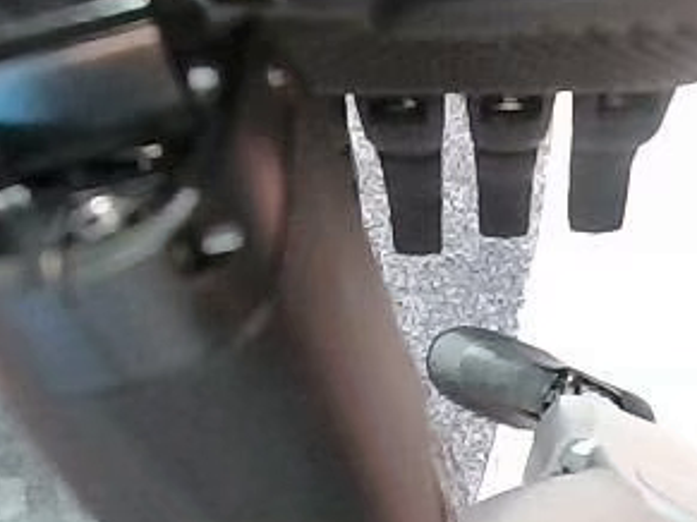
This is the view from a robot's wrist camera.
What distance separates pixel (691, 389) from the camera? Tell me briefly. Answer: It's roughly 57 cm from the lens.
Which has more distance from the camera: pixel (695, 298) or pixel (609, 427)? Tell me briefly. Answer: Pixel (695, 298) lies farther out.
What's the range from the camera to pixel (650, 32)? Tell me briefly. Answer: Estimated at 6 cm.
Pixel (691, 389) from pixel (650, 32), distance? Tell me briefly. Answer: Close to 59 cm.
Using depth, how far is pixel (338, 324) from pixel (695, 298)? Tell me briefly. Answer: 59 cm
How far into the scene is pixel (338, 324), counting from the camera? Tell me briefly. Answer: Around 6 cm.
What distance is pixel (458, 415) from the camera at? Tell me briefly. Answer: Roughly 56 cm from the viewpoint.
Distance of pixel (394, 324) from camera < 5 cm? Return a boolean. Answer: false
